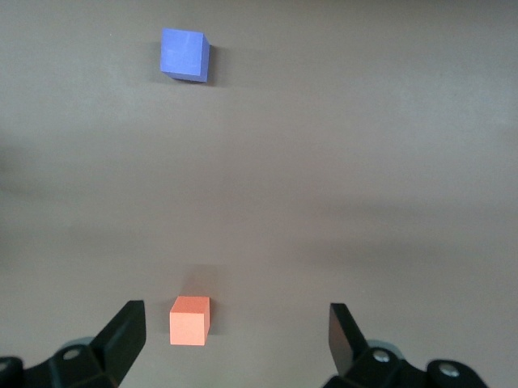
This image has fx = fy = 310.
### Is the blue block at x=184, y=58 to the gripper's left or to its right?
left

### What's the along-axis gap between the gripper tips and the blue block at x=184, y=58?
about 322 millimeters

